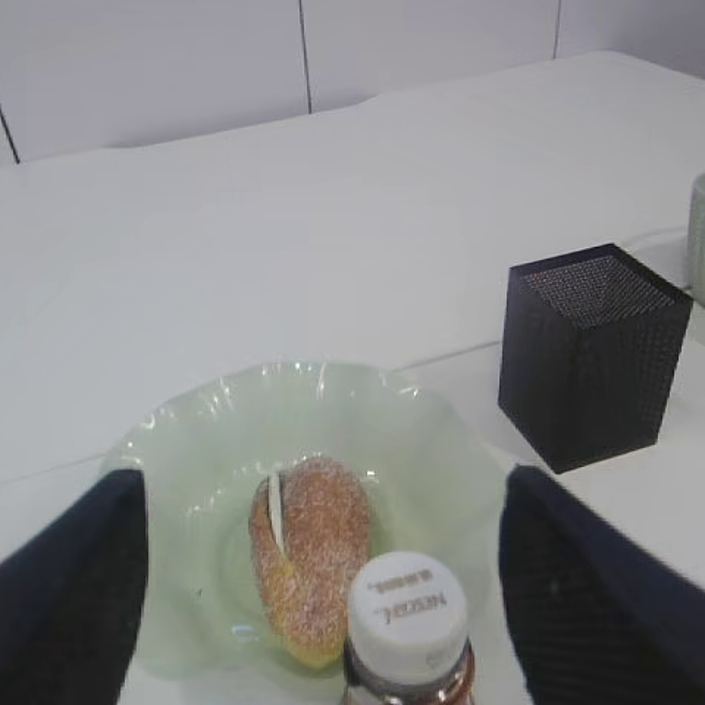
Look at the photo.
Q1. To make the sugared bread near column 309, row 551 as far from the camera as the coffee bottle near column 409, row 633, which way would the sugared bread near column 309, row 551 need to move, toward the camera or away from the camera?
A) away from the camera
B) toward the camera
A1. B) toward the camera

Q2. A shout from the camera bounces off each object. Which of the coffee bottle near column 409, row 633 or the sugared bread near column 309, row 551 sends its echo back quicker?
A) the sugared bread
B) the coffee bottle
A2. B) the coffee bottle

